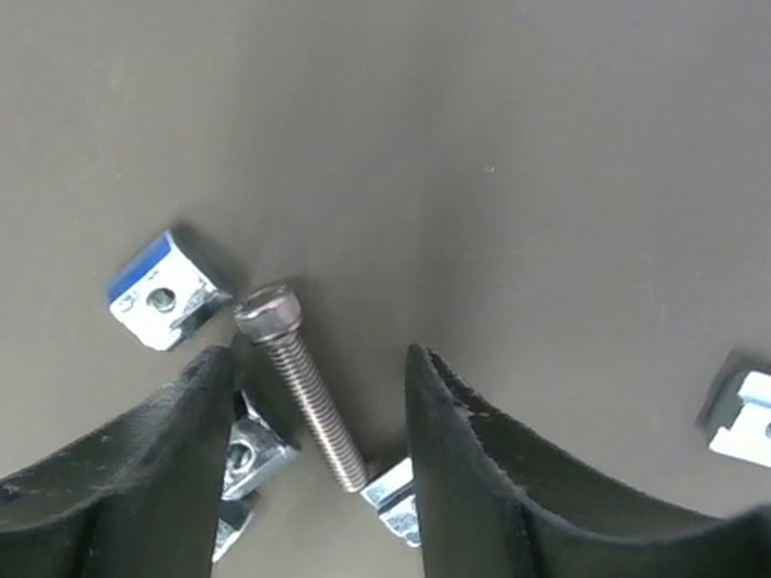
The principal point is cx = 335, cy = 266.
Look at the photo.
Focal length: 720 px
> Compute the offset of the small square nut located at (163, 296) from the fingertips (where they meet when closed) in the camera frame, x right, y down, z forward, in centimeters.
(-3.1, -1.4, -0.4)
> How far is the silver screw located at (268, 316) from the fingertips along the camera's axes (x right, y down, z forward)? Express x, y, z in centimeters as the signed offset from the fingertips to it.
(-1.0, -1.0, -0.5)
